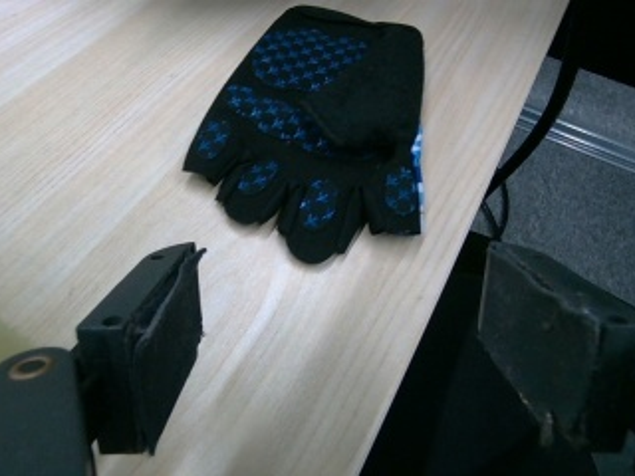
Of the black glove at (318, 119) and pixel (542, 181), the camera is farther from pixel (542, 181).
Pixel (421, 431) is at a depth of 9.4 in.
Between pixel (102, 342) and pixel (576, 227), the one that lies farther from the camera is pixel (576, 227).
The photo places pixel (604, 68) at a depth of 47.3 in.
